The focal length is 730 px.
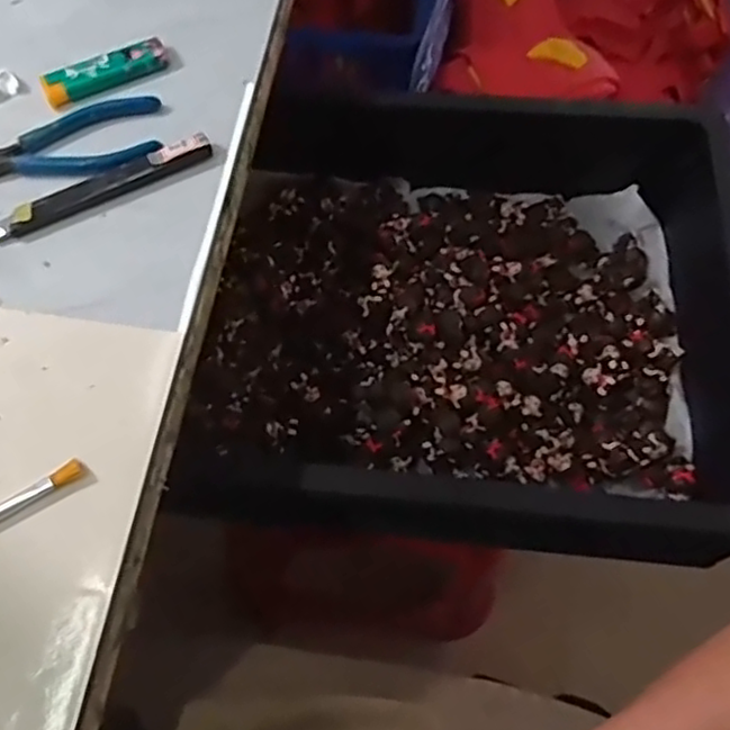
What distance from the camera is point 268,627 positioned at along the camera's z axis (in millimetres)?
947

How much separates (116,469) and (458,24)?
3.359 ft

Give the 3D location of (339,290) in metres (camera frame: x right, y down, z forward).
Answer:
(-0.030, -0.071, 0.714)

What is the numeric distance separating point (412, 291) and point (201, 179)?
0.958ft

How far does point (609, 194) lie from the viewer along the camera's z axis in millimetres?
784

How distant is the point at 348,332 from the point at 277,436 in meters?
0.122

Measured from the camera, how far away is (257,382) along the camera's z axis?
668 mm

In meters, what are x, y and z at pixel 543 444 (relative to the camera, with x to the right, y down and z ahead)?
(0.150, 0.071, 0.648)

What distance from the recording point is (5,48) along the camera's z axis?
0.460 metres

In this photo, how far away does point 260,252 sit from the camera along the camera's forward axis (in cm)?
71.8

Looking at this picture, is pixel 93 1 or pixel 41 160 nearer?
pixel 41 160

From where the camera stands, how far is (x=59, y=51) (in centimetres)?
46.0

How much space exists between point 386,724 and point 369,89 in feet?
2.875

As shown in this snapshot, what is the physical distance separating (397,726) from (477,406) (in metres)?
0.301

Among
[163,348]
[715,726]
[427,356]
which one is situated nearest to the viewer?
[715,726]

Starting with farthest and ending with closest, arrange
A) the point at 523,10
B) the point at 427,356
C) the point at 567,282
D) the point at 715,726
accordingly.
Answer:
the point at 523,10, the point at 567,282, the point at 427,356, the point at 715,726

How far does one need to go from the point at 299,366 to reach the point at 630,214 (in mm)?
377

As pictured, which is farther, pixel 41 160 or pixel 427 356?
pixel 427 356

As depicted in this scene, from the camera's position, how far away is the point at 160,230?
1.356 ft

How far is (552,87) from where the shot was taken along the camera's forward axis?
3.244 feet

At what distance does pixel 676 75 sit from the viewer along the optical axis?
118.7 centimetres

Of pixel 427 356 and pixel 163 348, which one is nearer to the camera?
pixel 163 348

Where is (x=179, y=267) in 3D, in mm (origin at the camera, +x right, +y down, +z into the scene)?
(-111, -56, 418)
